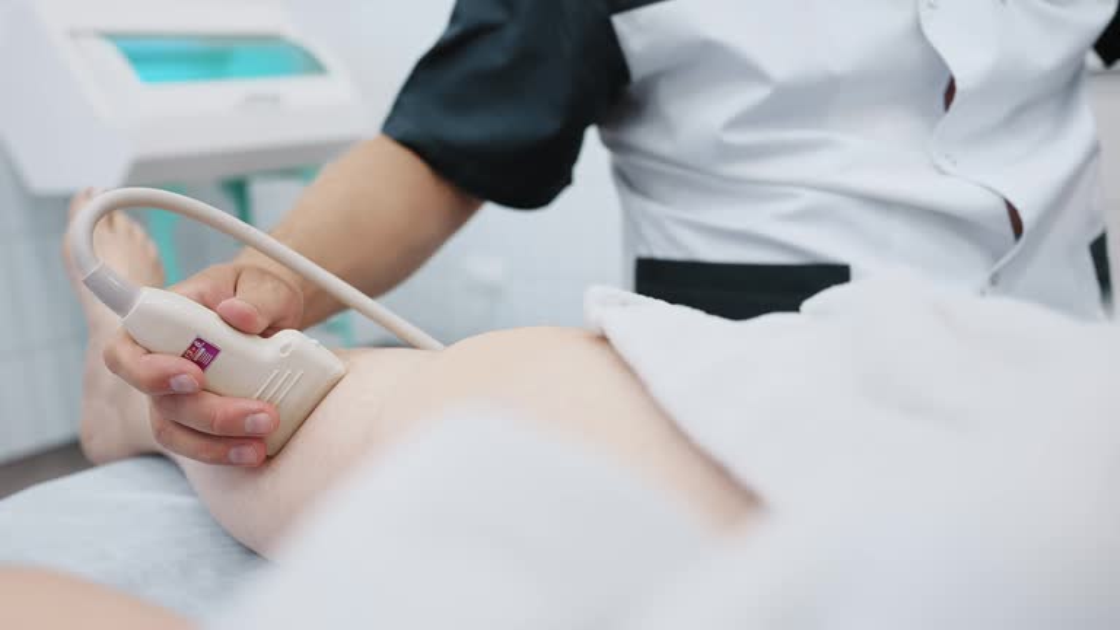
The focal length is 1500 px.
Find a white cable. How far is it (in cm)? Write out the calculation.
Location: (228, 226)
Endpoints: (73, 220), (441, 346)
Size in the image = √((441 − 73)² + (346 − 220)²) = 389 px
True size ≈ 28.0 cm
Depth = focal length × true size / size in the image = 1500 × 28.0 / 389 = 108.0 cm
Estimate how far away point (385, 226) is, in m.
1.385
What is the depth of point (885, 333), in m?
0.869
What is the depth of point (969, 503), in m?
0.779
